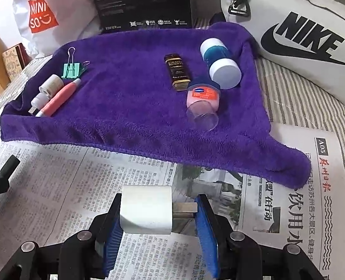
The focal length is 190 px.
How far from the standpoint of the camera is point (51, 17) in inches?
11.18

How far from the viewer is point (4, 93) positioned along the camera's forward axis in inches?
12.88

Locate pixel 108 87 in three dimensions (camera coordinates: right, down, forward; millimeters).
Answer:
(-86, -71, 246)

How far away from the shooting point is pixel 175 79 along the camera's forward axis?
0.22 meters

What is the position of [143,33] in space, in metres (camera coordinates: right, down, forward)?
(-0.045, -0.176, 0.282)

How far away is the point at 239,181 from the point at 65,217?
162mm

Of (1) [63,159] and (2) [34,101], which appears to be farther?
(2) [34,101]

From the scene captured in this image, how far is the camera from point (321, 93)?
216 millimetres

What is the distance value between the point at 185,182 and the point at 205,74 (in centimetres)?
14.8

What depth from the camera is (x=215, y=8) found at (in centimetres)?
36.7

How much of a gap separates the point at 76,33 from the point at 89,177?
1.195 ft

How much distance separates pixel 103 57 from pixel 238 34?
8.80 inches

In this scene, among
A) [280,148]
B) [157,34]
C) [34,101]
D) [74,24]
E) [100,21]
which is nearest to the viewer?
[280,148]

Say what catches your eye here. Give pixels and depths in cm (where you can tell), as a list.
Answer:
- grey Nike bag (314,24)
- white plug adapter (146,210): 9.5 cm

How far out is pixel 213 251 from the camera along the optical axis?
6.9 centimetres

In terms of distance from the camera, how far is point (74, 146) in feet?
0.65

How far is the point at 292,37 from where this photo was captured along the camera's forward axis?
0.20m

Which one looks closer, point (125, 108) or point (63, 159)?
point (63, 159)
